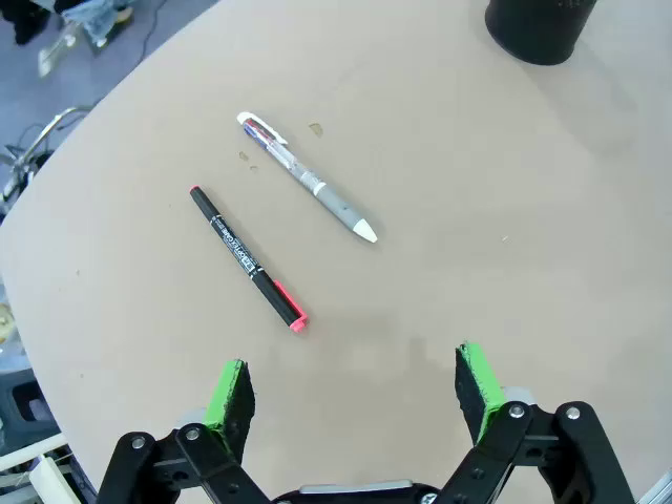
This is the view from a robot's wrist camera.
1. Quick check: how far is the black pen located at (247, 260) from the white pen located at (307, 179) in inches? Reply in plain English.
Approximately 2.7 inches.
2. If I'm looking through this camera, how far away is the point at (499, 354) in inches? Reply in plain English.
I'd estimate 9.0 inches.
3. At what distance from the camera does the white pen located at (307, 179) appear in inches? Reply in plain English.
About 10.0 inches.
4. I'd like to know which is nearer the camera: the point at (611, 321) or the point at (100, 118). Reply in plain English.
The point at (611, 321) is nearer the lens.
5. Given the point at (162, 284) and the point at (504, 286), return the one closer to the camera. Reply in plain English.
The point at (504, 286) is closest.
